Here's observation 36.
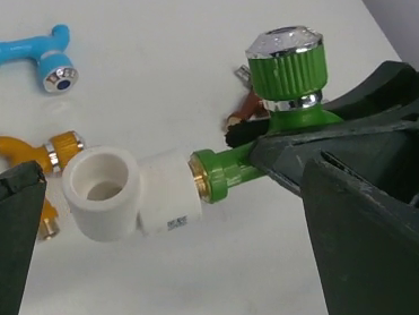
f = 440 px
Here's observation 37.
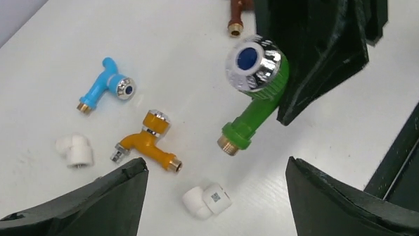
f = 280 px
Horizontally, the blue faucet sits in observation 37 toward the left.
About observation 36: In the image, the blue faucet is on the left.
